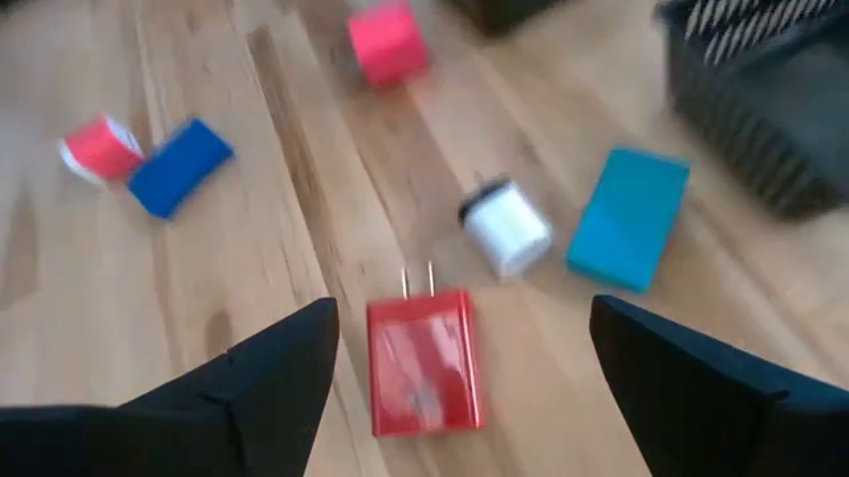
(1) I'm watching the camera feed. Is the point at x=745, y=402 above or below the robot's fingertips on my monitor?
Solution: The point at x=745, y=402 appears below the robot's fingertips in the photo.
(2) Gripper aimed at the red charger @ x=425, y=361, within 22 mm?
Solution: no
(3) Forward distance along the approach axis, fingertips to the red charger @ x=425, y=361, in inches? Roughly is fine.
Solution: About 2 in along the axis.
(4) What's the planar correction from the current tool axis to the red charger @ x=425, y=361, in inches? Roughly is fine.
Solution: You'd move 1 in to the left and 2 in down.
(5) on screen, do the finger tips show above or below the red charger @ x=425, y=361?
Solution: In the camera image, the finger tips are above the red charger @ x=425, y=361.
